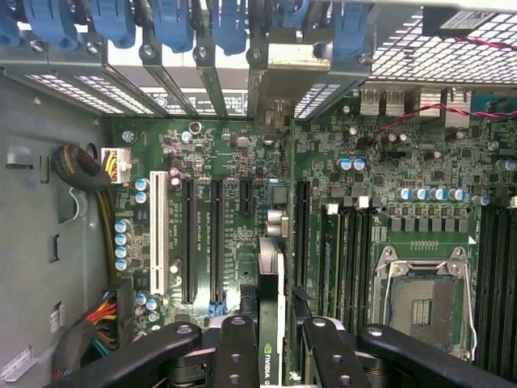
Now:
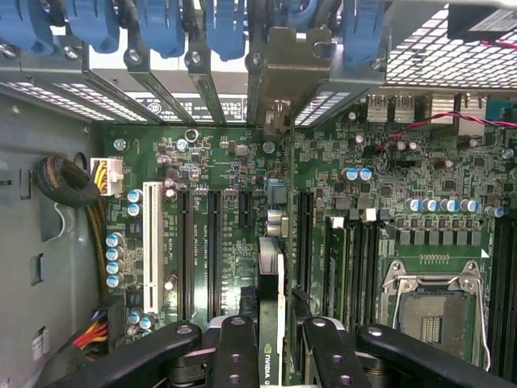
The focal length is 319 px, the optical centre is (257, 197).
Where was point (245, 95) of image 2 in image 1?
[246, 90]
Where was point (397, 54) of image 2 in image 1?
[384, 50]
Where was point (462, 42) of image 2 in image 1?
[440, 39]
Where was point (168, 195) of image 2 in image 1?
[173, 183]
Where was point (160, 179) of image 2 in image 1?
[165, 169]
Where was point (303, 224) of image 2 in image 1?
[300, 211]
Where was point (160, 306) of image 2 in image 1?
[165, 289]
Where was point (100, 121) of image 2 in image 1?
[110, 114]
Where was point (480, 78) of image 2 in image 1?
[463, 73]
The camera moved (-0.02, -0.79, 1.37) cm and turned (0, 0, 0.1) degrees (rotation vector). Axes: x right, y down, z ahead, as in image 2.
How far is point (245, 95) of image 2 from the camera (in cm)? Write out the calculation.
In image 1: (246, 90)
Lens distortion: small
With the camera's turn undone = (246, 90) rotated by (0, 0, -0.1) degrees = (246, 90)
Disparity in y = 90 - 95 = -5 px, too small to triangulate
Depth ≈ 14.2 cm
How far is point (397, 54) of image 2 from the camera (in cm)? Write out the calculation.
In image 1: (384, 50)
Lens distortion: small
With the camera's turn undone = (384, 50) rotated by (0, 0, -0.1) degrees = (384, 50)
Disparity in x = 384 - 397 = -13 px
Pixels from centre = 384 - 257 = 127 px
Depth = (focal length * move right - pixels from centre * move ahead) / disparity = (319 * (-0.02) - 127 * 1.37) / (-13) = (-6.38 - 173.99) / (-13) = -180.37 / (-13) = 13.9 cm
